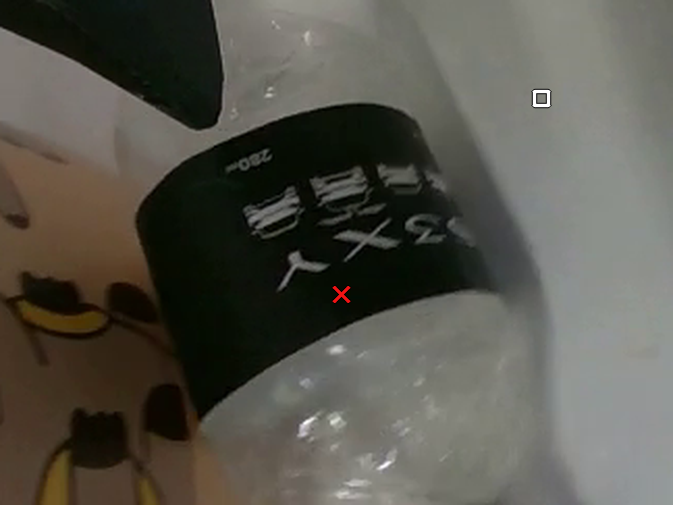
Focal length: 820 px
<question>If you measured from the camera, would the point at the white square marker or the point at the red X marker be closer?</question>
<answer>The point at the red X marker.</answer>
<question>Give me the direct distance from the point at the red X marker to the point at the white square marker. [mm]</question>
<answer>76 mm.</answer>
